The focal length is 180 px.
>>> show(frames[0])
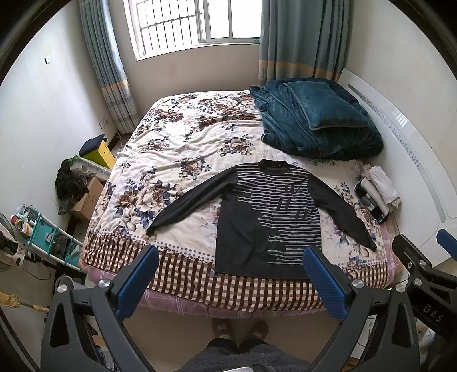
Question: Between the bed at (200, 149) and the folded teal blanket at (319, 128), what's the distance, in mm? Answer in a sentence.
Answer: The folded teal blanket at (319, 128) lies at a distance from the bed at (200, 149) of about 681 mm.

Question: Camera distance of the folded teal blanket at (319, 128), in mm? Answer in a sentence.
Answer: In this image, the depth of the folded teal blanket at (319, 128) is roughly 795 mm.

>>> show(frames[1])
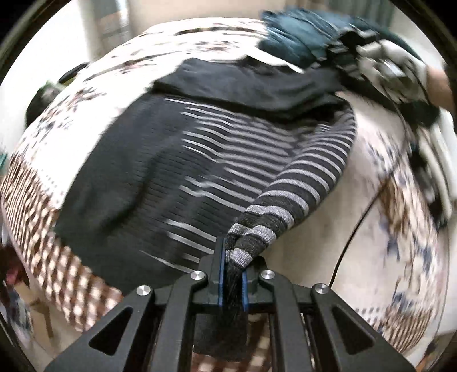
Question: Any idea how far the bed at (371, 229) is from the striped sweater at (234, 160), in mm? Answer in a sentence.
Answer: Measured point to point, the bed at (371, 229) and the striped sweater at (234, 160) are 250 mm apart.

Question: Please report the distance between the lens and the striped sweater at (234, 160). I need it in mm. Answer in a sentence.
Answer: The distance between the lens and the striped sweater at (234, 160) is 253 mm.

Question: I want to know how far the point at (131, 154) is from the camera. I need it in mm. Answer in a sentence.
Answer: In this image, the depth of the point at (131, 154) is roughly 247 mm.

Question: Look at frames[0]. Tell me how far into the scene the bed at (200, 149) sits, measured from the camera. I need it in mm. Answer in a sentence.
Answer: From the lens, the bed at (200, 149) is about 984 mm away.

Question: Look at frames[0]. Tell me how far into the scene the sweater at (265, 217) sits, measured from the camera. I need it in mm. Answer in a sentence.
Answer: From where the picture was taken, the sweater at (265, 217) is about 732 mm away.

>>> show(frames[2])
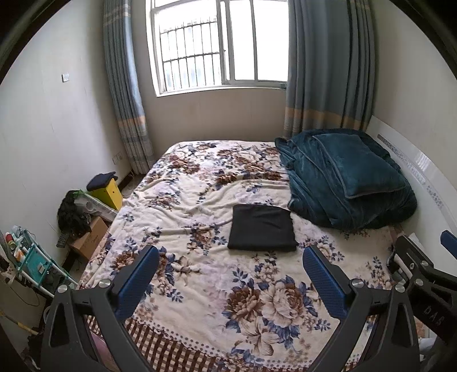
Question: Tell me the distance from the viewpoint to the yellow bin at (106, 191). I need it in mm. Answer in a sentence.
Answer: From the viewpoint of this photo, the yellow bin at (106, 191) is 1290 mm away.

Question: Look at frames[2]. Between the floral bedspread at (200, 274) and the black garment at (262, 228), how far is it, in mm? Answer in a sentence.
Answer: The distance from the black garment at (262, 228) to the floral bedspread at (200, 274) is 338 mm.

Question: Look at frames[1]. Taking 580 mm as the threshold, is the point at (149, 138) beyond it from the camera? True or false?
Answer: False

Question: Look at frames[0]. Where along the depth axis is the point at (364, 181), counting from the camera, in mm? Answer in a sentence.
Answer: Seen from the camera, the point at (364, 181) lies at a depth of 736 mm.

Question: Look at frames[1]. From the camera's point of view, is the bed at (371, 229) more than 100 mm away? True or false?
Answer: True

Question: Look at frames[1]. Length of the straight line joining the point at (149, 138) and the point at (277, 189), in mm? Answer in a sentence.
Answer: Going straight from the point at (149, 138) to the point at (277, 189) covers 241 mm.

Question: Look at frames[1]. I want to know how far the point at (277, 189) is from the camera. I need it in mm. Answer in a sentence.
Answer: Along the camera's viewing axis, the point at (277, 189) is 126 mm out.

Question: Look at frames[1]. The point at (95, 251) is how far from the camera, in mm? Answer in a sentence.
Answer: The depth at the point at (95, 251) is 172 mm.

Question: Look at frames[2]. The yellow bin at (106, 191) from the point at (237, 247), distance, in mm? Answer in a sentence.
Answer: From the yellow bin at (106, 191) to the point at (237, 247) it is 1291 mm.

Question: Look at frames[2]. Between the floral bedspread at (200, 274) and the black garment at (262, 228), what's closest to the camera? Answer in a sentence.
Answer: The floral bedspread at (200, 274) and the black garment at (262, 228) differ in depth, and the closer of them is the floral bedspread.

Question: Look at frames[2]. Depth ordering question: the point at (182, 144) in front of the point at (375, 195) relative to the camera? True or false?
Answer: False

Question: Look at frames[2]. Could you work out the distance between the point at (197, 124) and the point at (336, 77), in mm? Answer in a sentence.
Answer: The segment joining the point at (197, 124) and the point at (336, 77) has a length of 1418 mm.

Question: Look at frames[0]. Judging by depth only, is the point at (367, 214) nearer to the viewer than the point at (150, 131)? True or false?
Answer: True

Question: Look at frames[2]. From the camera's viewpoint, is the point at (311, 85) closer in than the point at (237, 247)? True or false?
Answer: False

